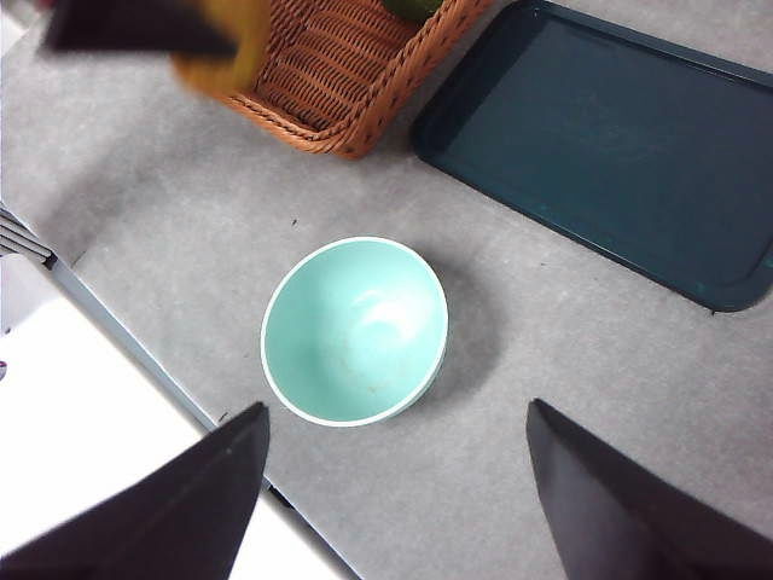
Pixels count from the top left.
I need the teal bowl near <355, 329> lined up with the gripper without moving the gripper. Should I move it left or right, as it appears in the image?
right
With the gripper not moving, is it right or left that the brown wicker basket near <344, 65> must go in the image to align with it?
right
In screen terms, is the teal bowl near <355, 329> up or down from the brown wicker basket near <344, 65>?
down
